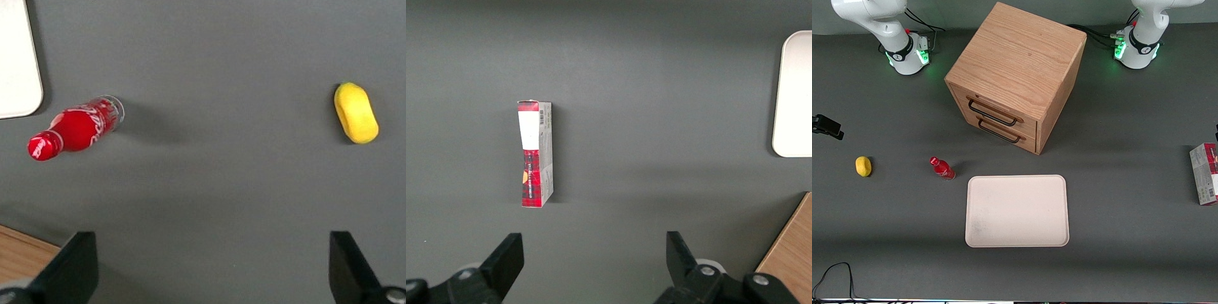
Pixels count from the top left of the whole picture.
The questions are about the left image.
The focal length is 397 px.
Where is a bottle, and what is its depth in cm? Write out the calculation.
Position in the image: (80, 129)
Opposite edges: (65, 109), (85, 148)
Span in the image = √((85 − 65)² + (148 − 109)²) = 44 px
Physical span ≈ 5.2 cm
Distance from the camera = focal length × physical span / span in the image = 397 × 5.2 / 44 = 46.9 cm
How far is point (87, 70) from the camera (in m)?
0.560
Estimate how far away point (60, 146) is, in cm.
41.0
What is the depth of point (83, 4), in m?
0.545
